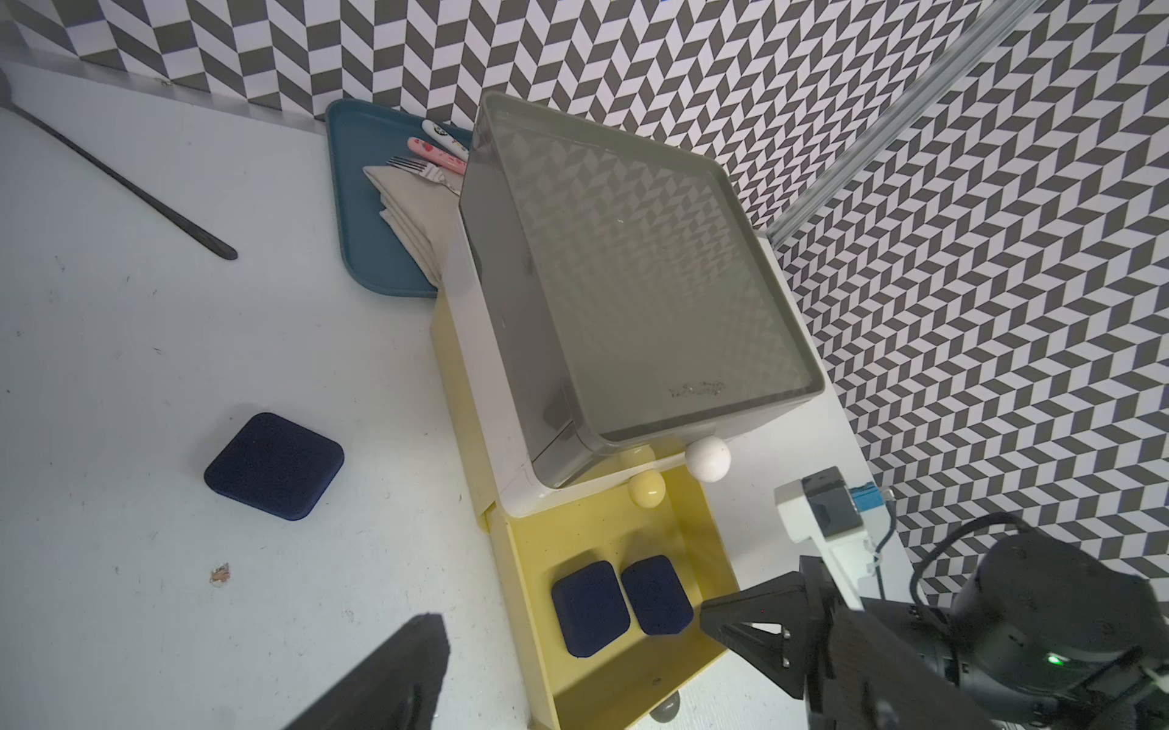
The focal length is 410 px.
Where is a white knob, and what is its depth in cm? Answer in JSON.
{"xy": [708, 454], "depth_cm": 26.0}
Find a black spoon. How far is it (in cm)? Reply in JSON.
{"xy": [213, 244], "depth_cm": 31.5}
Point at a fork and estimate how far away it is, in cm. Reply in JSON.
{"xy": [428, 171], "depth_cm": 42.4}
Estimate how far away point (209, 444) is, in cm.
27.6
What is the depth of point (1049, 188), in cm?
55.9
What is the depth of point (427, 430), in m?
0.352
